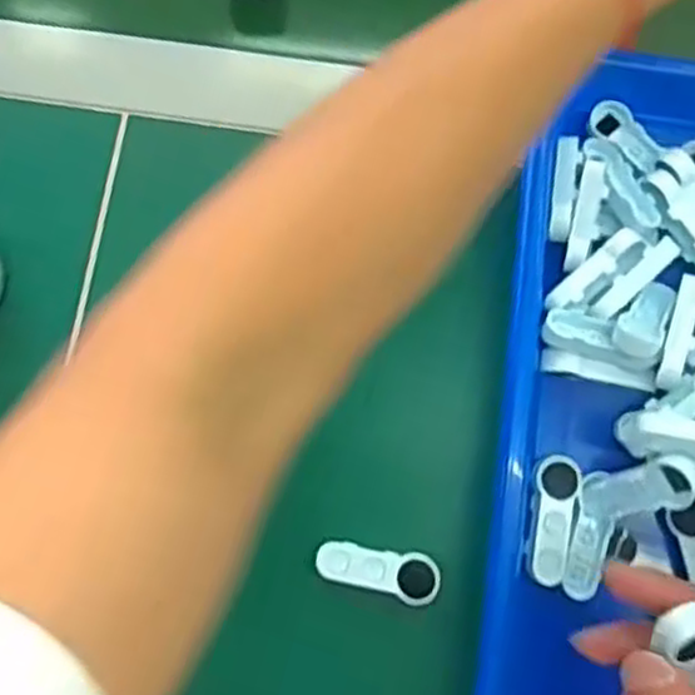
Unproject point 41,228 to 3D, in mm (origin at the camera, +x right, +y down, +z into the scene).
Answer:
(-149, -59, 406)

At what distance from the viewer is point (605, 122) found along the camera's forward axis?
0.399 meters

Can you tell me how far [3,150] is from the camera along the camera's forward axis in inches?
15.84

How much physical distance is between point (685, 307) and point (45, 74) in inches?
12.83

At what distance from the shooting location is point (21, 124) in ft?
1.340

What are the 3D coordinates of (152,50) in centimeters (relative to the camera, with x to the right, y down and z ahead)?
(-10.5, -16.0, 43.7)

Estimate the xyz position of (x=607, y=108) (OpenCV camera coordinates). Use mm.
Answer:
(123, -114, 395)

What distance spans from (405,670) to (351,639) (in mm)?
27

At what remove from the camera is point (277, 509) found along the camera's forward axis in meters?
0.405

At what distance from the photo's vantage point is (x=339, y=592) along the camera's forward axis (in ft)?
1.323

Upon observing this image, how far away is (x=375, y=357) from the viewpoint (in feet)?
1.377

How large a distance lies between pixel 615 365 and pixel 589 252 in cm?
4.9

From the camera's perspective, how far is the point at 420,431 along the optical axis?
0.416 metres

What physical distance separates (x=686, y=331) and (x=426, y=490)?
0.448 feet

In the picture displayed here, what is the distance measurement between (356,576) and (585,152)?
0.694 ft

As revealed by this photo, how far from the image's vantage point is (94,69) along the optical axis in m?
0.431

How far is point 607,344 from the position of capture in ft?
1.181
